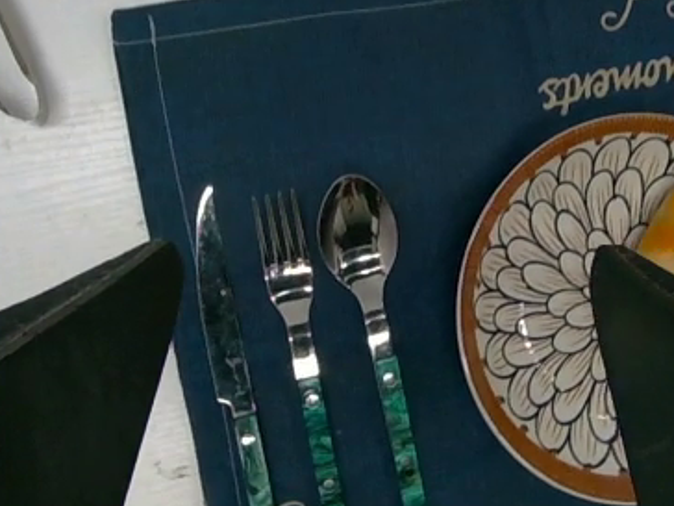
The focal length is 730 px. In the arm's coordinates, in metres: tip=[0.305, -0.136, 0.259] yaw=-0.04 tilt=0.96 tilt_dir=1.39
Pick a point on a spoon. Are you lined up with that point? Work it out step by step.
Spoon: pixel (356, 219)
Going straight down, the gripper lands at: (310, 233)
Offset right in the image ≈ 0.021 m
Offset up in the image ≈ 0.008 m
Image right, in the arm's axes = (cos(yaw), sin(yaw)) = (cos(-0.04), sin(-0.04)) = (0.999, -0.040)
Image up, in the arm's axes = (-sin(yaw), cos(yaw)) = (0.040, 0.999)
Move = offset right × image right + offset up × image up = 0.021 × (0.999, -0.040) + 0.008 × (0.040, 0.999) = (0.021, 0.007) m
New position = tip + move = (0.305, -0.136) + (0.021, 0.007) = (0.326, -0.129) m
Length of the move = √(0.021² + 0.007²) = 0.022 m
Lined up (within 0.02 m)? 0.022 ≥ 0.02, so no
